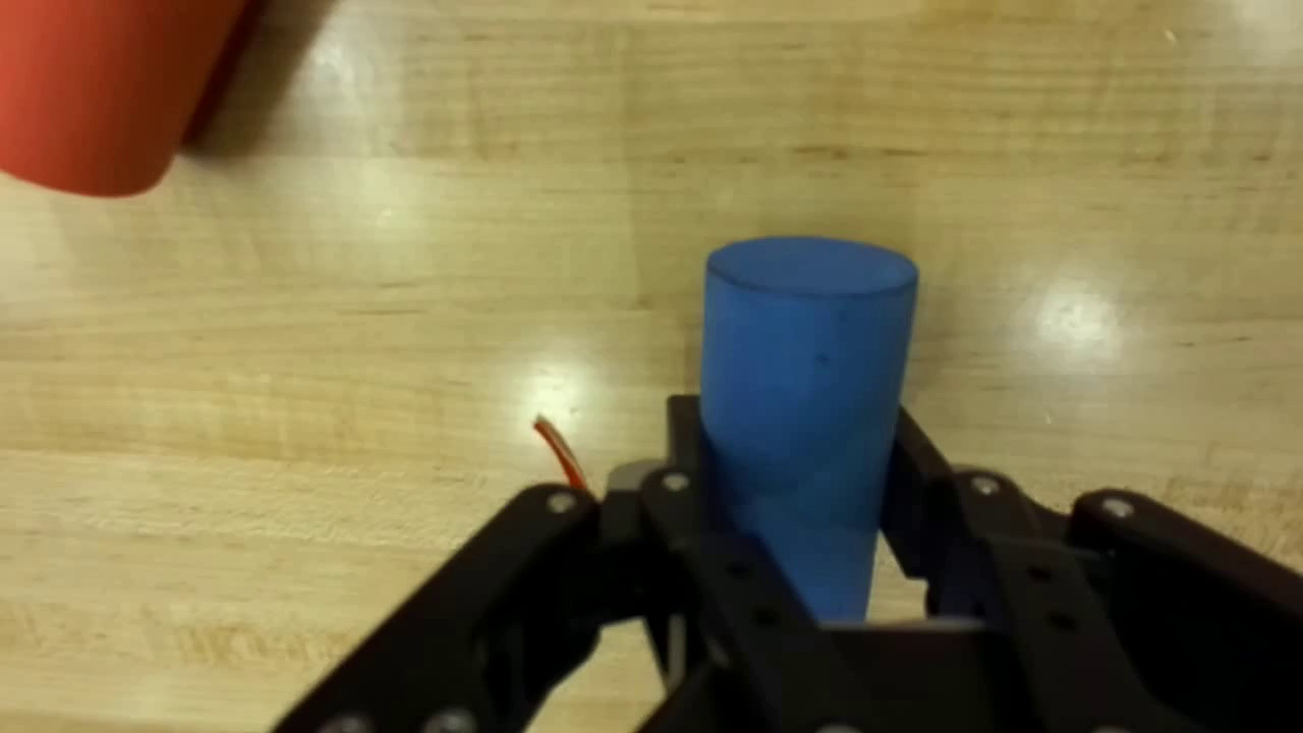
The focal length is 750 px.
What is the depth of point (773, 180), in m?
0.164
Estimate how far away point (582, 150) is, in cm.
16.6
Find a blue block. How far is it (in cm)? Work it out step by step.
Position in the image: (810, 357)
Edge pixels: (700, 410), (893, 439)
Span in the image = √((893 − 700)² + (439 − 410)²) = 195 px
Real span ≈ 3.6 cm
Distance = focal length × real span / span in the image = 750 × 3.6 / 195 = 13.8 cm
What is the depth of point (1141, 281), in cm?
16.6
